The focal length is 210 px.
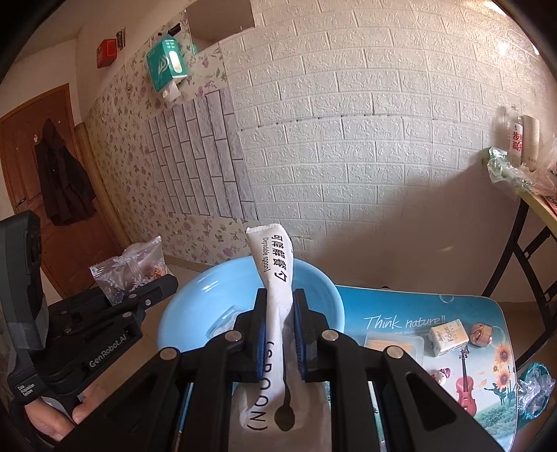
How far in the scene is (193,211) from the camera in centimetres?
110.5

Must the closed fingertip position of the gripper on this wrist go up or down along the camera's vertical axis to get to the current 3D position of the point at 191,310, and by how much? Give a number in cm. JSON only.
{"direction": "down", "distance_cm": 8.1}

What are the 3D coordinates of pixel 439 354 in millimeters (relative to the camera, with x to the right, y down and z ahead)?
(240, 174, 215)

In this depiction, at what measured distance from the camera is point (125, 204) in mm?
1443

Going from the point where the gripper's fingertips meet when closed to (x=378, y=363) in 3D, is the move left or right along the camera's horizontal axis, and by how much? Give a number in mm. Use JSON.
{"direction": "right", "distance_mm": 37}

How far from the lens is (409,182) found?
591mm

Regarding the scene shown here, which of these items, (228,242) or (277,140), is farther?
(228,242)

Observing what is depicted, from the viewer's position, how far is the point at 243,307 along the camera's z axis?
37.3 cm

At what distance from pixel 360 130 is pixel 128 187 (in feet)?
5.154

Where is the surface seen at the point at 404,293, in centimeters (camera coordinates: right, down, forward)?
(23.8, 10.4, 34.5)

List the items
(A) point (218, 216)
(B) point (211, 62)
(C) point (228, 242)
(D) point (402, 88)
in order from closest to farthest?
(D) point (402, 88) → (B) point (211, 62) → (A) point (218, 216) → (C) point (228, 242)

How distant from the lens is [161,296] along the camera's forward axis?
0.156 m

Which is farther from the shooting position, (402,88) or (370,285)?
(370,285)

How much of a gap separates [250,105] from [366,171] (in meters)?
0.472

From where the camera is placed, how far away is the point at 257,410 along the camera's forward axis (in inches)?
2.50

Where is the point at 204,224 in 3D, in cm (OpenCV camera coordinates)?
(-41.6, -7.9, 113.0)

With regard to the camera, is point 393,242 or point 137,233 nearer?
point 393,242

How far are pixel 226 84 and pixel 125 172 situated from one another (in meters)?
1.093

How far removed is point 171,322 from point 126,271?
0.160 m

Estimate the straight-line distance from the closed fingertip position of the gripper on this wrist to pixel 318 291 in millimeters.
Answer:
177

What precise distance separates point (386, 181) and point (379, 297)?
441mm

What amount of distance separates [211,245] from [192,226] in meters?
0.168

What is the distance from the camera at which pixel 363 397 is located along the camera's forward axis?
1.82 inches

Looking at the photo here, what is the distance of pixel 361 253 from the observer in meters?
0.827

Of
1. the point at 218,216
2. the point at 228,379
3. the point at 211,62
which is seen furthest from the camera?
the point at 218,216

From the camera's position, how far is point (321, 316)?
9.5 centimetres

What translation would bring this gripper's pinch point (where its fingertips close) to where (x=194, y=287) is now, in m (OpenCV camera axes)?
(-0.142, 0.044, 0.201)
